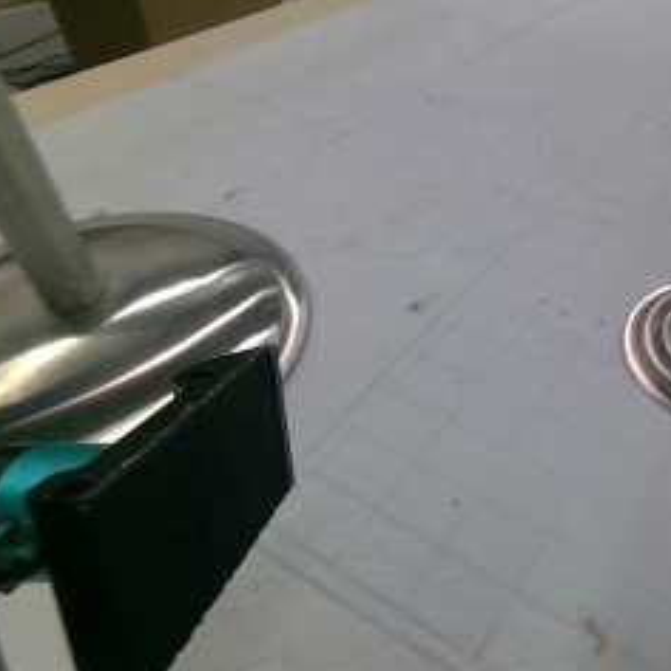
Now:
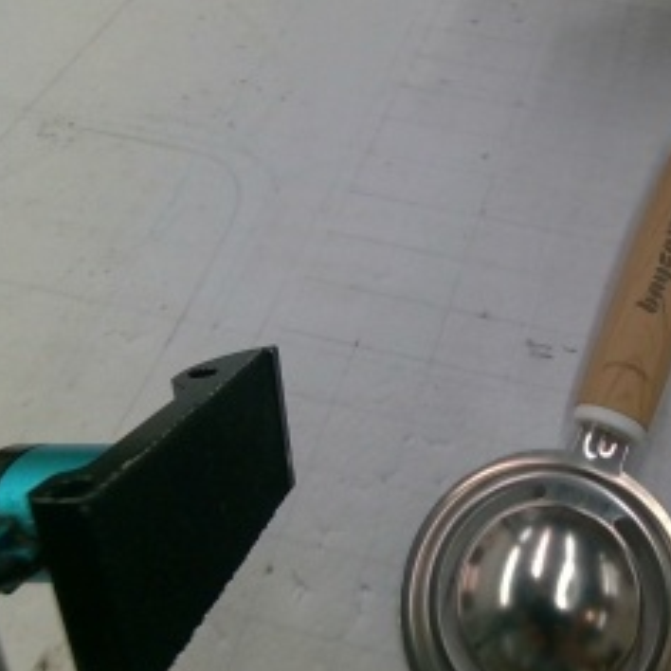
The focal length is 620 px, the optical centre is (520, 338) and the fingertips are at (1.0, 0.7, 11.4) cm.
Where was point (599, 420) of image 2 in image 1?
out of view
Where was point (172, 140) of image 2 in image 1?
[501, 117]
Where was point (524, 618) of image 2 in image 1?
out of view
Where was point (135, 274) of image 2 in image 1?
[475, 166]
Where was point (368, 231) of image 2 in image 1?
[618, 177]
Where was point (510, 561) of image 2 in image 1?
out of view
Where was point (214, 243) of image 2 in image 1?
[523, 163]
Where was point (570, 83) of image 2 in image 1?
out of view
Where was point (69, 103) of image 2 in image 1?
[442, 91]
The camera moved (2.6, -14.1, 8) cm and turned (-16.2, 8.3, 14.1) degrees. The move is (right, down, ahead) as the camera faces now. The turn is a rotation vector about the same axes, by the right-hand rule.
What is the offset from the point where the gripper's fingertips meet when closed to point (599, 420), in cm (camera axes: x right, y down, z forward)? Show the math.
In image 1: out of view, so can't triangulate
Estimated depth ≈ 16.8 cm
Right of the camera = (x − centre x) × depth / focal length = (599 − 520) × 16.8 / 620 = 2.1 cm
Down from the camera = (y − centre y) × depth / focal length = (420 − 338) × 16.8 / 620 = 2.2 cm
From the fingertips = (right, down, depth) − fingertips = (2.1, 2.2, 16.8) − (1.0, 0.7, 11.4) = (1.1, 1.5, 5.4) cm
Is that point where the fingertips would close? no
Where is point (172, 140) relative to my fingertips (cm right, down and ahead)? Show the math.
In image 1: (501, 117)
Lens distortion: small
With the camera's turn undone = (501, 117) rotated by (16.2, -8.3, -14.1) degrees = (312, -90)
Disparity in y = -90 − 140 = -230 px
Pixels from centre = -90 − 338 = -428 px
Depth = (focal length × move down − pixels from centre × move ahead) / disparity = (620 × (-14.1) − (-428) × 8) / (-230) = (-8742 − (-3424)) / (-230) = -5318 / (-230) = 23.1 cm
Right of the camera ≈ -13.1 cm
Down from the camera ≈ -7.5 cm
From the fingertips = (right, down, depth) − fingertips = (-13.1, -7.5, 23.1) − (1.0, 0.7, 11.4) = (-14.1, -8.2, 11.7) cm
Is that point where the fingertips would close? no
